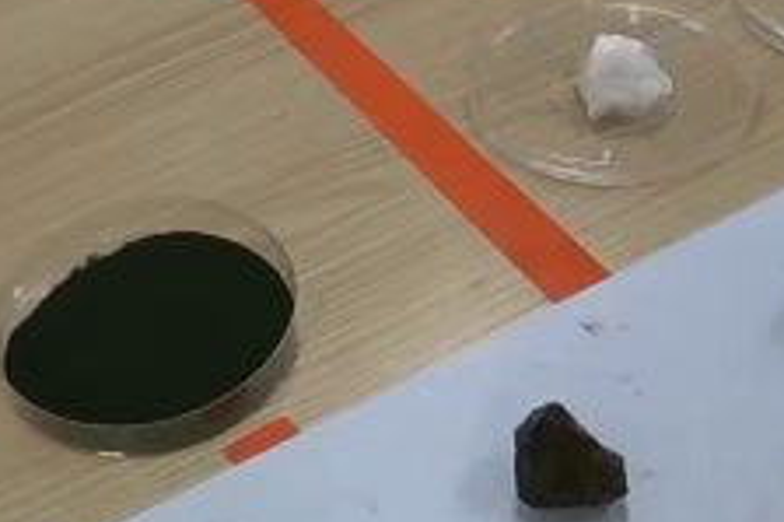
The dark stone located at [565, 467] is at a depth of 324 millimeters.
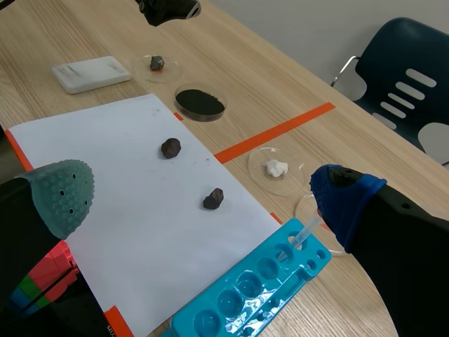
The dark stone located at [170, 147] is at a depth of 362 millimeters.
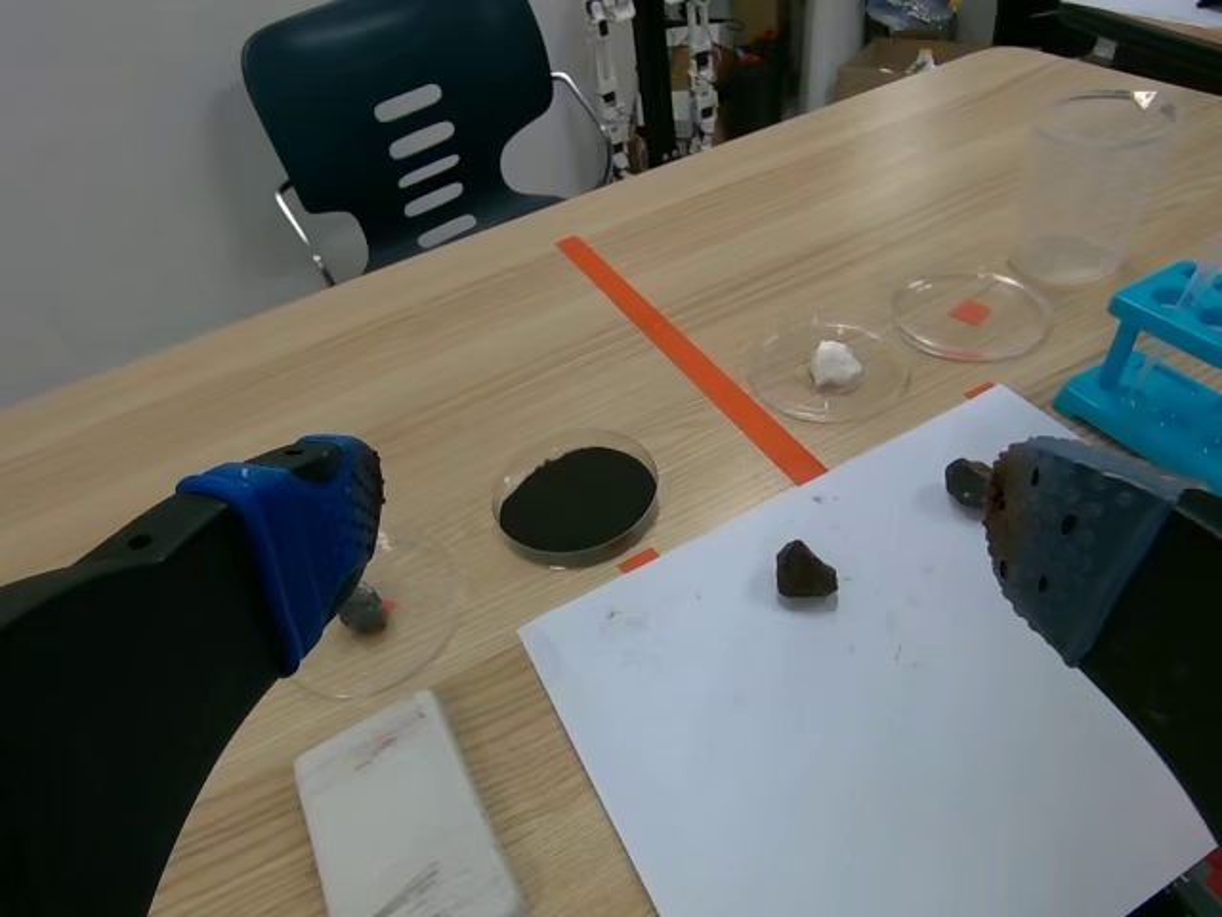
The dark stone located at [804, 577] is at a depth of 326 millimeters.
